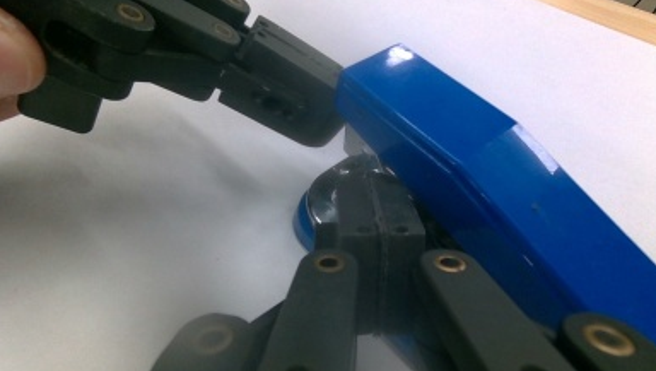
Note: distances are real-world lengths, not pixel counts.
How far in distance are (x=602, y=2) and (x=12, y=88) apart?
380mm

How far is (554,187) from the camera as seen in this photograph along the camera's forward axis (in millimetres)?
75

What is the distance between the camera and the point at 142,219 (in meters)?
0.133

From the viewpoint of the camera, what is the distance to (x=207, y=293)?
4.59 inches

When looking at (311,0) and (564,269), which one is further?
(311,0)

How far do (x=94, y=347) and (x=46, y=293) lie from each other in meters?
0.027

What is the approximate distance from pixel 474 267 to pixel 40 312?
125 millimetres

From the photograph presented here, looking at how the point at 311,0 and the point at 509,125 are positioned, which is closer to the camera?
the point at 509,125

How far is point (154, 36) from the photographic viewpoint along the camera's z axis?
0.279 ft

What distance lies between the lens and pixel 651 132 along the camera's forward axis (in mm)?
164

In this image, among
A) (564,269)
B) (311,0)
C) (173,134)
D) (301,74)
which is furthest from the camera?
(311,0)

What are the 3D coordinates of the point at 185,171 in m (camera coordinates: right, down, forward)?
(-0.056, -0.005, 0.148)

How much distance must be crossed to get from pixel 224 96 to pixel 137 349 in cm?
7.6

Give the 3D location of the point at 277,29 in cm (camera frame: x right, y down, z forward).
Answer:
(-1.5, -4.5, 10.8)

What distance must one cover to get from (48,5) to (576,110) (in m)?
0.200

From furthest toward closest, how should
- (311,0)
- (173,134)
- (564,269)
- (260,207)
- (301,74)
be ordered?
(311,0)
(173,134)
(260,207)
(301,74)
(564,269)

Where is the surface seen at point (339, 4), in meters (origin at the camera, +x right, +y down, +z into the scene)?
(0.007, -0.117, 0.237)

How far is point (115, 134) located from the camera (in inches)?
6.33

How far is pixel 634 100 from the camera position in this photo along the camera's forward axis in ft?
0.585

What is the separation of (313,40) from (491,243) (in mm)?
173

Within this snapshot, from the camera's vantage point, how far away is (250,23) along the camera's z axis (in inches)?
8.71

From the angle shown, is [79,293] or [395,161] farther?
[79,293]

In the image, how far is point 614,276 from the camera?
0.065m
